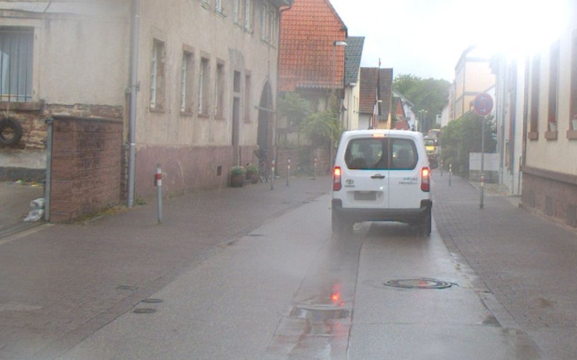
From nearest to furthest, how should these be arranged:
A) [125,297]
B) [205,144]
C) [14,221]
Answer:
[125,297], [14,221], [205,144]

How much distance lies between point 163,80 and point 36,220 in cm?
761

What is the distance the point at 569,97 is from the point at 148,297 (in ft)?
42.6

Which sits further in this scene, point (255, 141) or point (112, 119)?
point (255, 141)

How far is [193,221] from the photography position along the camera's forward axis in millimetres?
18373

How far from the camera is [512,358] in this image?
7386 mm

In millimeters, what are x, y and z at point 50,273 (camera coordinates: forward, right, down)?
(10724, -2441, 920)

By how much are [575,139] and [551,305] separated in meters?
10.2

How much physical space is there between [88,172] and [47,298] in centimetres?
879

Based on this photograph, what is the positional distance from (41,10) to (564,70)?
11.0 m

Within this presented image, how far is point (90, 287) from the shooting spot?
998 cm

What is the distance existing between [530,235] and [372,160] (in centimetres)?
317

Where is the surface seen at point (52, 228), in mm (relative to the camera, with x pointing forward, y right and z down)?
(16707, -3769, 735)

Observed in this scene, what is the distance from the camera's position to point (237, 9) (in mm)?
33637

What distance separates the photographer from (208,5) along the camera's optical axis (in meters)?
28.6

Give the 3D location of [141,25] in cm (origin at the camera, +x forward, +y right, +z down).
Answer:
(2199, -313, -317)

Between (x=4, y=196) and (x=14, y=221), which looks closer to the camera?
(x=14, y=221)

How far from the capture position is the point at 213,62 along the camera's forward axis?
29.1 m

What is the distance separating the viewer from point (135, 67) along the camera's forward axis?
2120cm

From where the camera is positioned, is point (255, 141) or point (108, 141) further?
point (255, 141)

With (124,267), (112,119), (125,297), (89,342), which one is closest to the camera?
(89,342)

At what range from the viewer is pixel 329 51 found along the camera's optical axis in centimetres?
5353

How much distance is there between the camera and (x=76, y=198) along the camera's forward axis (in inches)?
676
